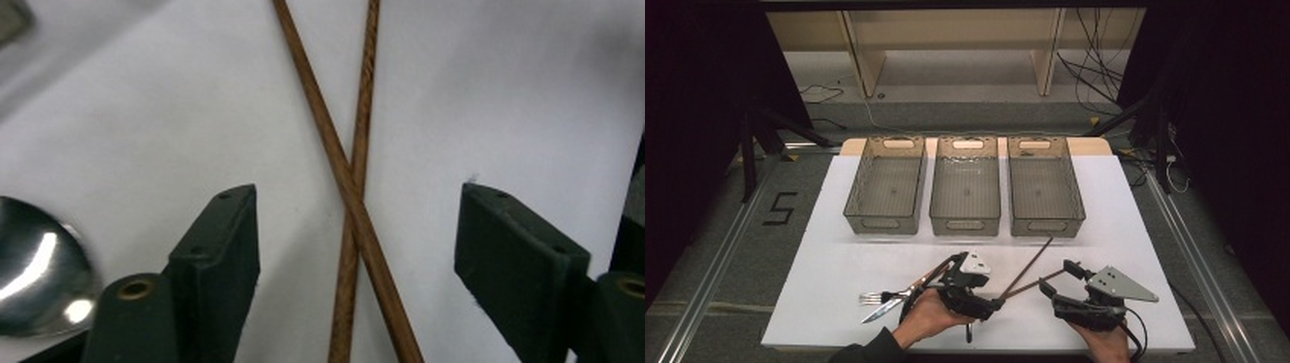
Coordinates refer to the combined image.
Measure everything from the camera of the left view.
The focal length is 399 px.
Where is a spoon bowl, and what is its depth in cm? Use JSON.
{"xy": [1, 268], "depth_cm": 11.3}
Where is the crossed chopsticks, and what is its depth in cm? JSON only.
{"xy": [354, 193], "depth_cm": 14.8}
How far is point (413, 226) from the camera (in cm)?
14.9
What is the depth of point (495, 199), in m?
0.089
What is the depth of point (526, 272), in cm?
7.4
